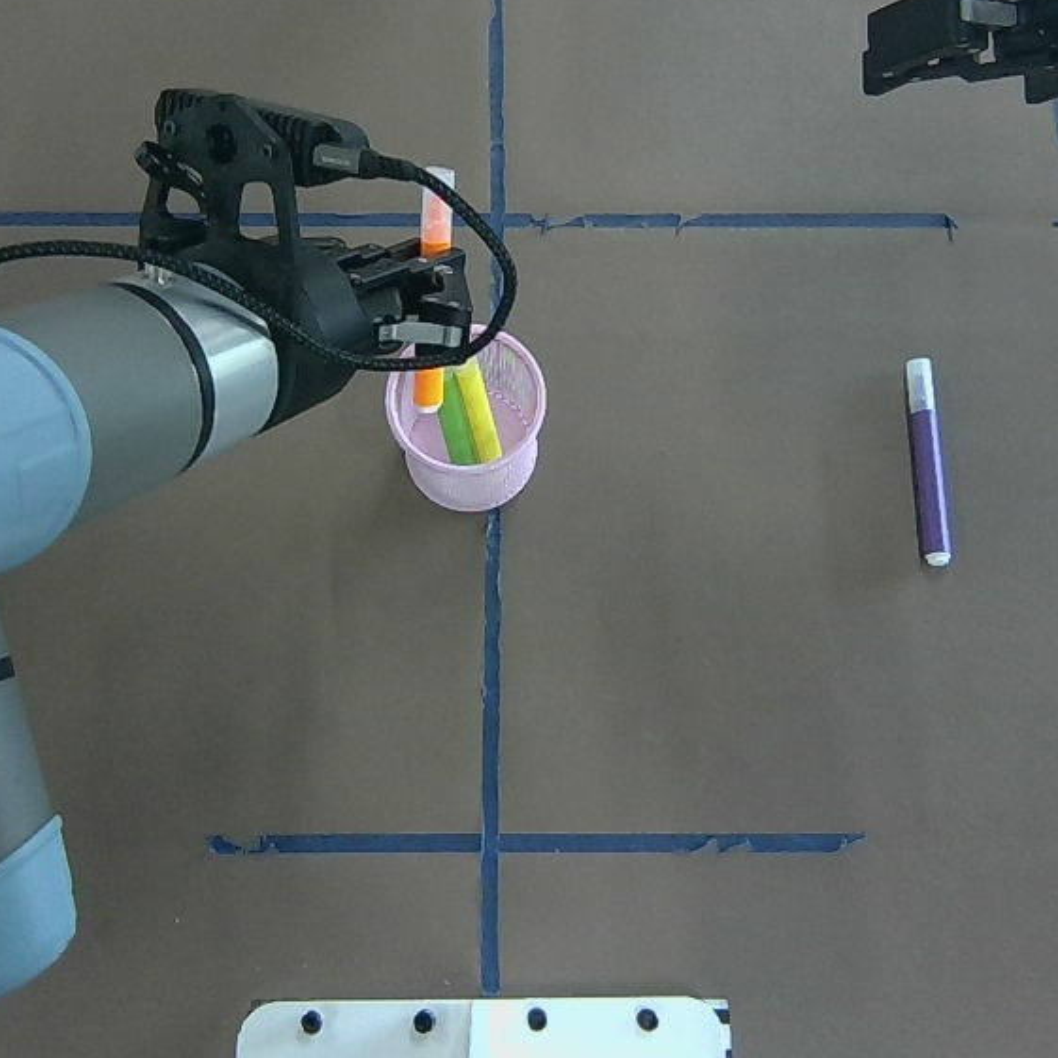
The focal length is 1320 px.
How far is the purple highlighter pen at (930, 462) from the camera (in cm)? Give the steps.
Actual size ≈ 13.6 cm
Endpoints: (921, 356), (939, 567)
Size in pixels = √((939 − 921)² + (567 − 356)²) = 212 px
Distance = focal length × actual size / size in pixels = 1320 × 13.6 / 212 = 84.7 cm
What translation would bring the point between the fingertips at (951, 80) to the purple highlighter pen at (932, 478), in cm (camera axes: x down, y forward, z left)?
21.0, 17.5, -4.5
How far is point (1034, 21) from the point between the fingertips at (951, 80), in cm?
11.7
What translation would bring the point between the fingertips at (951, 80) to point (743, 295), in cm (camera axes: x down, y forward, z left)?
9.2, 23.2, 6.4
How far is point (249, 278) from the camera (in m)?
0.502
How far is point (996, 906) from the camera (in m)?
0.747
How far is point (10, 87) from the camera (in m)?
0.932
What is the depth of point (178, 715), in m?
0.785
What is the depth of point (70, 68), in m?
0.937
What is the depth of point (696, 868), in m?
0.754
